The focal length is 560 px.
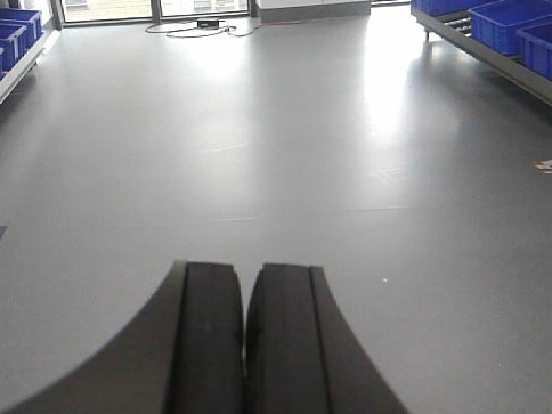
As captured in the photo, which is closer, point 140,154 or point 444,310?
point 444,310

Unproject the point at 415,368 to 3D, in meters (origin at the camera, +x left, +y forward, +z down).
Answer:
(-0.306, 1.290, 0.355)

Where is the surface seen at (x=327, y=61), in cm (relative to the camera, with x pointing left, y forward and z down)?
(-31.3, 335.7, -87.8)

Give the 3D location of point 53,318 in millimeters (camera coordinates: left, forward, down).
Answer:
(573, 1426, 288)

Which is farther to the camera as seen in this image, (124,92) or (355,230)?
(124,92)

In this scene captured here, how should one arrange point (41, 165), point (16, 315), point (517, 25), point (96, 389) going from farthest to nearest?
point (517, 25), point (41, 165), point (16, 315), point (96, 389)

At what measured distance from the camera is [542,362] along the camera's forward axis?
1.310 metres

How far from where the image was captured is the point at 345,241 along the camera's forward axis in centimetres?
171.2

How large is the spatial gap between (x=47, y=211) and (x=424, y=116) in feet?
5.389

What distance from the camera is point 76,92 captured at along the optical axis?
3.019 m

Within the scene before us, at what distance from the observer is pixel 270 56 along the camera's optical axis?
350.7 centimetres

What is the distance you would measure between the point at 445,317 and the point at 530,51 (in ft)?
4.754

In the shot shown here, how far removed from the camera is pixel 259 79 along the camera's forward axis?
3111 millimetres

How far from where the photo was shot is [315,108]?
2.685 meters

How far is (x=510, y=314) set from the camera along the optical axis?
1.442m

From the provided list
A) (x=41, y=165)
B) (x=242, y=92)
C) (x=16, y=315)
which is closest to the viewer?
(x=16, y=315)

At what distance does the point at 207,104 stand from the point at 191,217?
1091 mm

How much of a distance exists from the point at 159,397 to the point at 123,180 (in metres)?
2.086

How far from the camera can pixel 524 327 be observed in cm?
140.3

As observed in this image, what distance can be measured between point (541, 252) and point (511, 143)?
29.78 inches

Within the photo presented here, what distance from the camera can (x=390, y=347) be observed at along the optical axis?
4.410 ft

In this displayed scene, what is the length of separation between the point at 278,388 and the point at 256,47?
12.460ft

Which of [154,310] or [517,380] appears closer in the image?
[154,310]
